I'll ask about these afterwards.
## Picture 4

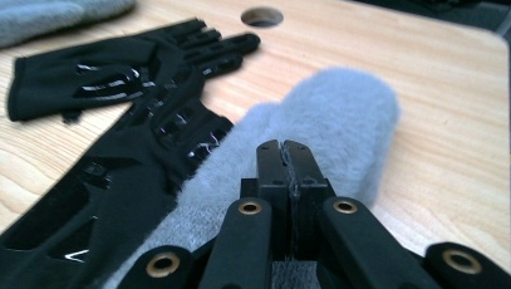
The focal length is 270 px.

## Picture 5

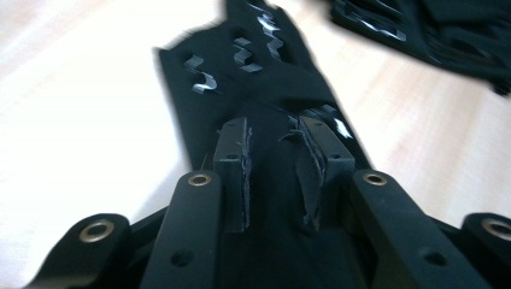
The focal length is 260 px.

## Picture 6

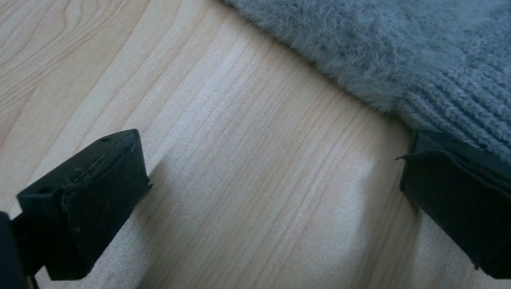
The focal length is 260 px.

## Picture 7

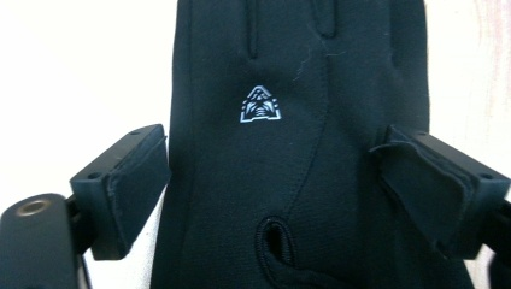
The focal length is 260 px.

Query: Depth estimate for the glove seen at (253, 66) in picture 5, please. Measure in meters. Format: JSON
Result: {"value_m": 0.170}
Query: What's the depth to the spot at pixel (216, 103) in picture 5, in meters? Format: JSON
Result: {"value_m": 0.157}
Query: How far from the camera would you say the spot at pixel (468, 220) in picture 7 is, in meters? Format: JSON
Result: {"value_m": 0.065}
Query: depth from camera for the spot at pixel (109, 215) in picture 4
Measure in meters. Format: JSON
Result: {"value_m": 0.154}
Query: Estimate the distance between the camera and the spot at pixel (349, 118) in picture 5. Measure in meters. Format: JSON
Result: {"value_m": 0.168}
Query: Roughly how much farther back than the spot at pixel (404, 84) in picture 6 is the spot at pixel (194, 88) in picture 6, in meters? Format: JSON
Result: {"value_m": 0.022}
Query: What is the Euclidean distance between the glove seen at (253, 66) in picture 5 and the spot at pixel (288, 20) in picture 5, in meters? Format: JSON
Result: {"value_m": 0.051}
